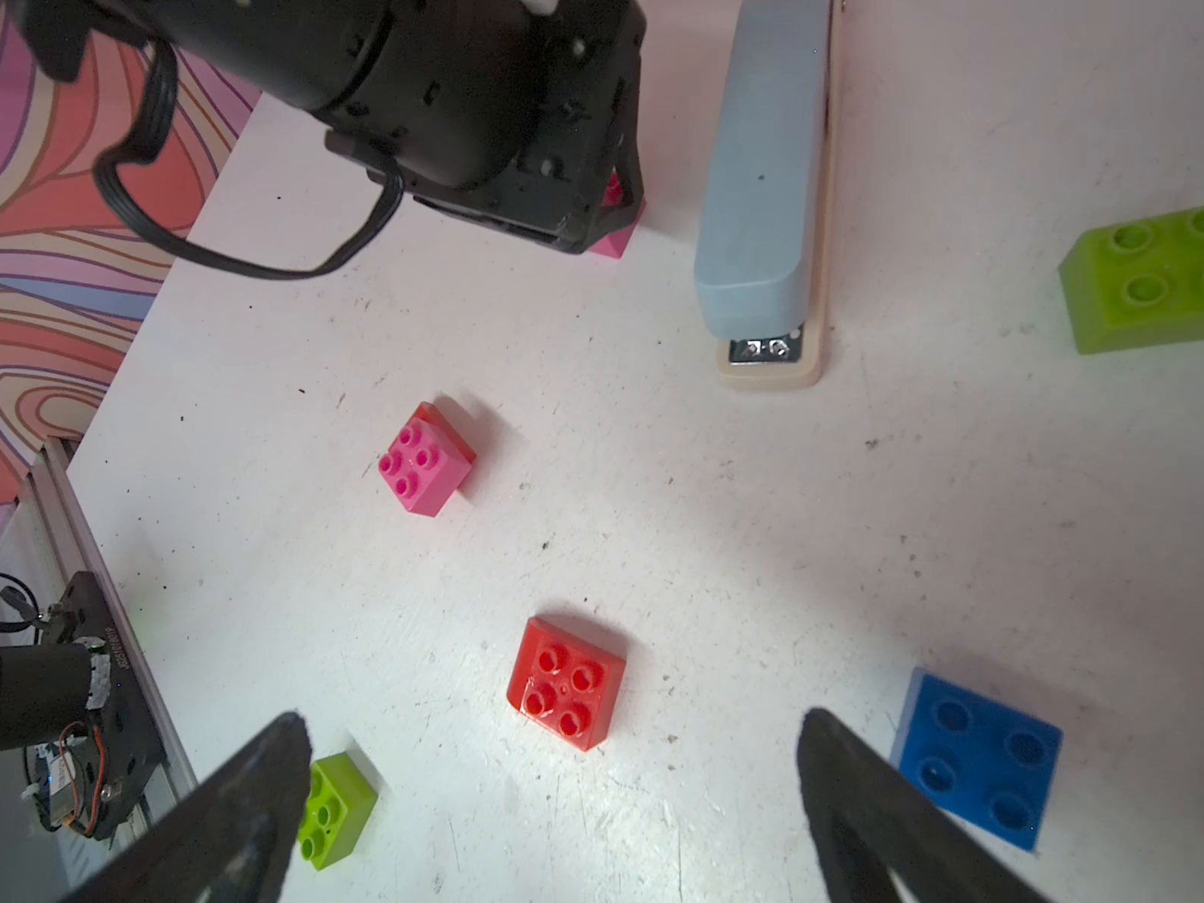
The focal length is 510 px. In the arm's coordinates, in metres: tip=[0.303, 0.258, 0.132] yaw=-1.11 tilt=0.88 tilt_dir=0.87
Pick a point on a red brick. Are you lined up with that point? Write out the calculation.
Red brick: at (567, 683)
Where the gripper would land if lowered vertically: (696, 685)
Gap right in the picture ≈ -0.048 m
Gap up in the picture ≈ -0.001 m
Picture right, in the arm's axes = (cos(yaw), sin(yaw)) = (cos(-1.11), sin(-1.11)) = (0.445, -0.896)
Picture up, in the arm's axes = (-sin(yaw), cos(yaw)) = (0.896, 0.445)
Move = gap right × picture right + gap up × picture up = -0.048 × (0.445, -0.896) + (-0.001) × (0.896, 0.445) = (-0.022, 0.043) m
Target = tip + move = (0.303, 0.258) + (-0.022, 0.043) = (0.281, 0.301) m
Length of the move = √((-0.022)² + 0.043²) = 0.048 m
Lined up (within 0.02 m)? 0.048 ≥ 0.02, so no
